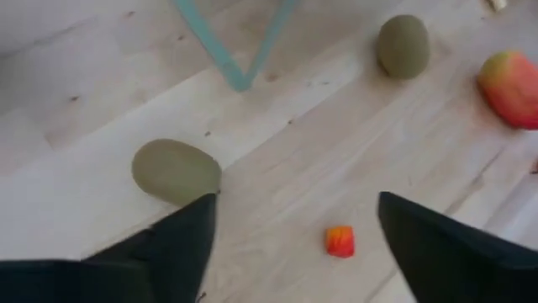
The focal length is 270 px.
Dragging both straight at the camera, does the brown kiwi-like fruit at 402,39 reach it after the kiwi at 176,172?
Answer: yes
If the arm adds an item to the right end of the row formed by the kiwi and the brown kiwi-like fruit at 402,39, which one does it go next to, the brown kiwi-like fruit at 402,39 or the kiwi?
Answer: the brown kiwi-like fruit
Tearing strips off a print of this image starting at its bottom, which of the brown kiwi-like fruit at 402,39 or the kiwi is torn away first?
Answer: the kiwi
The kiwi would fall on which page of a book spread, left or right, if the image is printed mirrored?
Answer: right
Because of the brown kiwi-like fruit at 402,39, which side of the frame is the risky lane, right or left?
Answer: right
